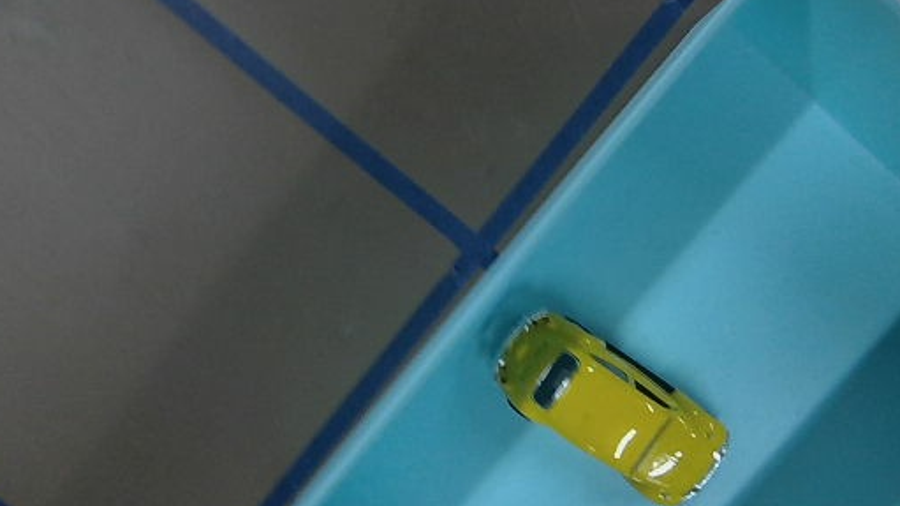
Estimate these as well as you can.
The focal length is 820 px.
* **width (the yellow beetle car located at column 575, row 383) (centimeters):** 4.3
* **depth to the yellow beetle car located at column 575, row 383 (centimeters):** 34.5
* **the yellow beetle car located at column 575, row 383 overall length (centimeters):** 10.9
